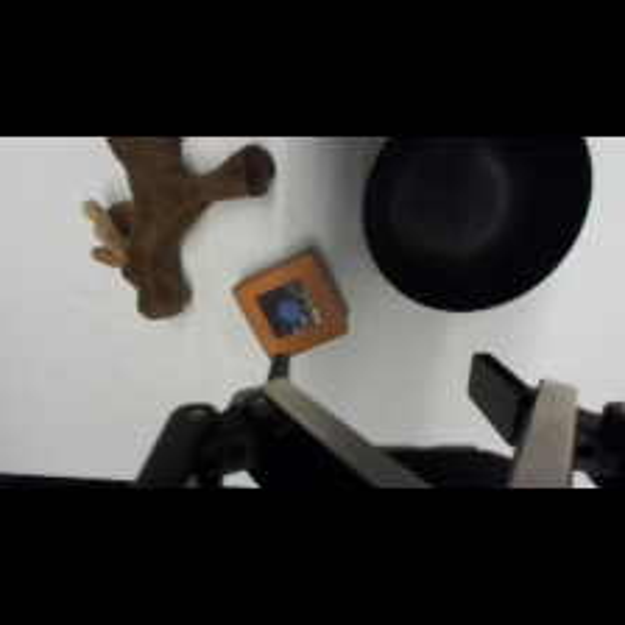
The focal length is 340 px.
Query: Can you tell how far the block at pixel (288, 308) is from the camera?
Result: 33.9 cm.
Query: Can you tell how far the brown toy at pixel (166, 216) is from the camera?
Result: 30.1 cm.
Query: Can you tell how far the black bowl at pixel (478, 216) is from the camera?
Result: 33.4 cm.
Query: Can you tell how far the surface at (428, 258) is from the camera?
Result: 34.8 cm.
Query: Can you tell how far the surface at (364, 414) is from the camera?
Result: 41.5 cm.
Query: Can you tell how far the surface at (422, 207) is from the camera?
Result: 33.4 cm.
